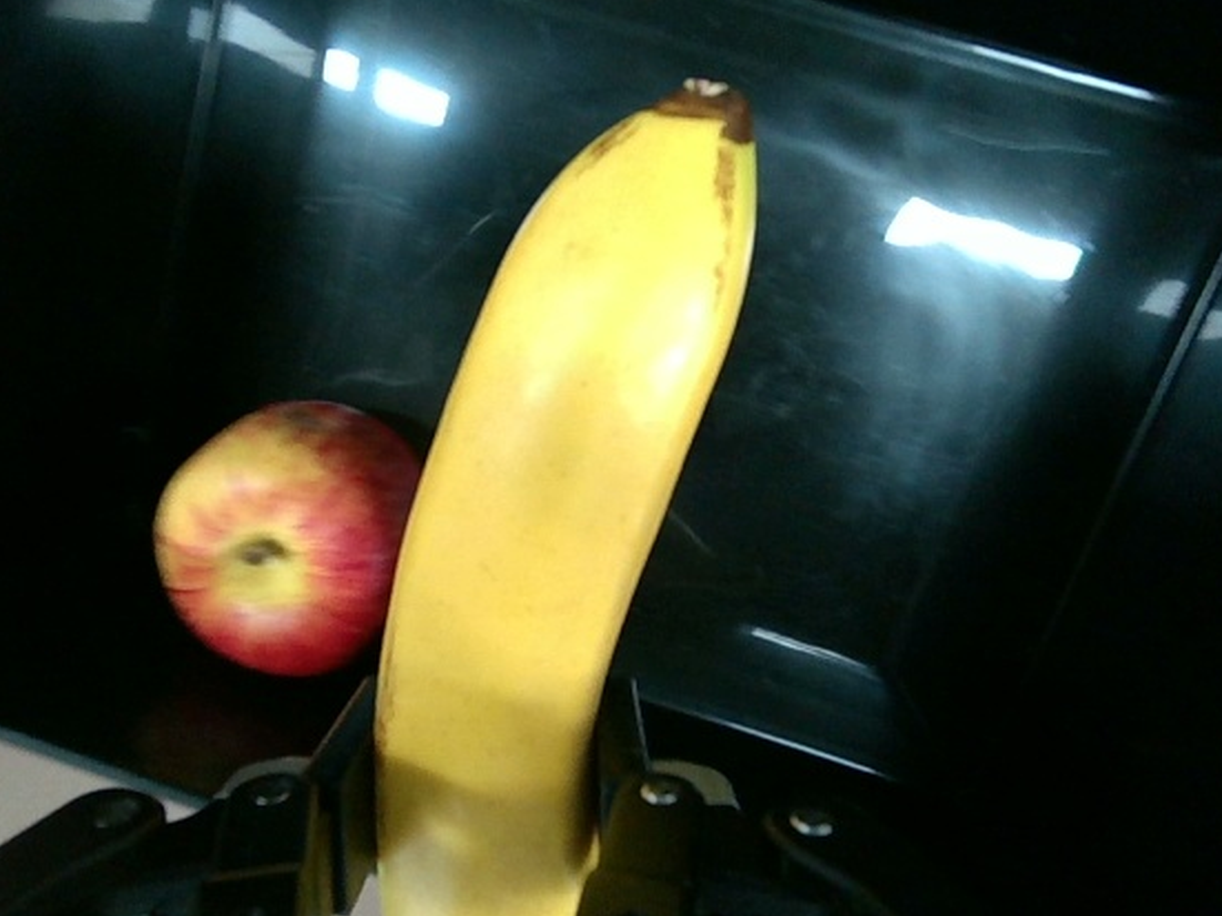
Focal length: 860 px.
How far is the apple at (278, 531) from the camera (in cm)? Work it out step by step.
Actual span ≈ 7.4 cm
Opposite edges: (246, 666), (310, 401)
Apparent span = √((310 - 246)² + (666 - 401)²) = 273 px
Distance = focal length · actual span / apparent span = 860 · 7.4 / 273 = 23.3 cm
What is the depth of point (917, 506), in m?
0.258
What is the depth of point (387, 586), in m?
0.225
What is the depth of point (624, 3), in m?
0.241
